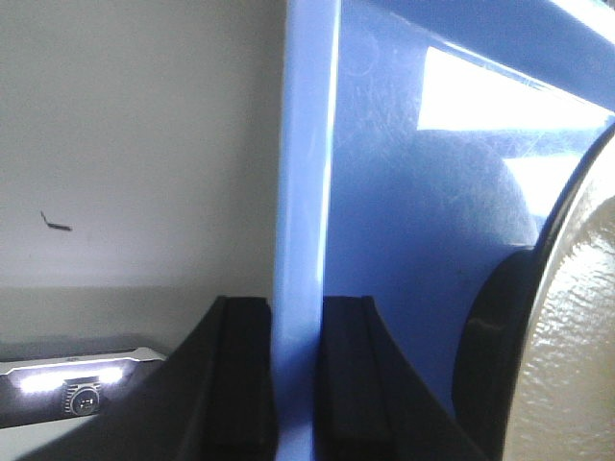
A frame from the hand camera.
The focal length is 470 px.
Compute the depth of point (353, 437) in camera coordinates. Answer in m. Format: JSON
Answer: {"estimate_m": 0.065}
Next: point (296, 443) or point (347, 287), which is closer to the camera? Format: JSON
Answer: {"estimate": "point (296, 443)"}
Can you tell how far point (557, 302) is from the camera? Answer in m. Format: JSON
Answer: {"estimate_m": 0.184}
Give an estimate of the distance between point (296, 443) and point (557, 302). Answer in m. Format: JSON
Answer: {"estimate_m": 0.136}
